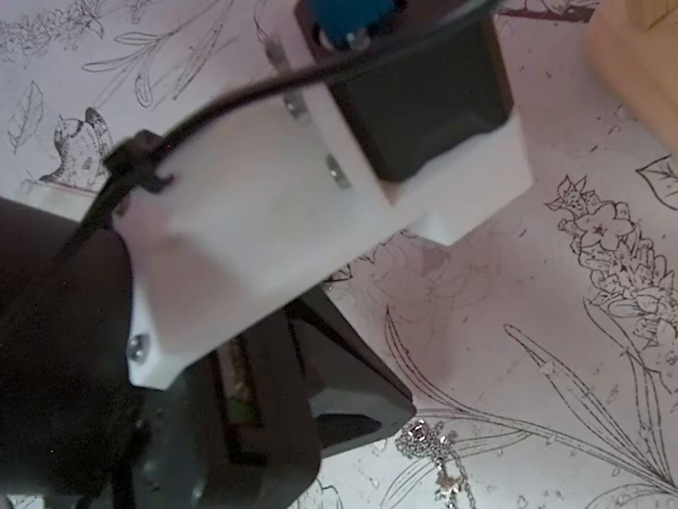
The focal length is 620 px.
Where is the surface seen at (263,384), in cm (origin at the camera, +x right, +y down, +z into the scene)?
(-1.5, 2.6, 13.9)

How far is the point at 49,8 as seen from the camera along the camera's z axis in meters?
0.521

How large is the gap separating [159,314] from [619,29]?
201mm

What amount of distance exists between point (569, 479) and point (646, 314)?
62mm

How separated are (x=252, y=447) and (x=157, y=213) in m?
0.047

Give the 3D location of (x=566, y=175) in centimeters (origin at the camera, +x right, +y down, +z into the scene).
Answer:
(9.2, -3.0, 24.2)

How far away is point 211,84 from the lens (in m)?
0.391

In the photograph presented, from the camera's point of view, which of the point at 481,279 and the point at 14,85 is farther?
the point at 14,85

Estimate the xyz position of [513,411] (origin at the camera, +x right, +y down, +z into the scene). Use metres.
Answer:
(0.066, 0.055, 0.222)

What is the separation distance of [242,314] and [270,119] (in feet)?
0.114

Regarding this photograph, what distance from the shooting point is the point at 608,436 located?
19.9cm

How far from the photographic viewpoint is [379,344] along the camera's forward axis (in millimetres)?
267

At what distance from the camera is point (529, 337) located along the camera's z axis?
0.229m

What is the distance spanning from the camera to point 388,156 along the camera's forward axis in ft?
0.399

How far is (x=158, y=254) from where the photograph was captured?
0.446ft

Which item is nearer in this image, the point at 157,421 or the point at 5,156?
the point at 157,421

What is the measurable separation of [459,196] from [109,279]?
0.237 feet

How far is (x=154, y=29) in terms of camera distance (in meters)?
0.439

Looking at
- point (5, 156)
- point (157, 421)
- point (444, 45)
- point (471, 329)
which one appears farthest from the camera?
point (5, 156)

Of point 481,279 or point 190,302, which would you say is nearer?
point 190,302

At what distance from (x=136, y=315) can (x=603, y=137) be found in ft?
0.607

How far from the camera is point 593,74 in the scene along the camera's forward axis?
251 millimetres

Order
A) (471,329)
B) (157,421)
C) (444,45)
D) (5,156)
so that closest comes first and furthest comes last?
1. (444,45)
2. (157,421)
3. (471,329)
4. (5,156)
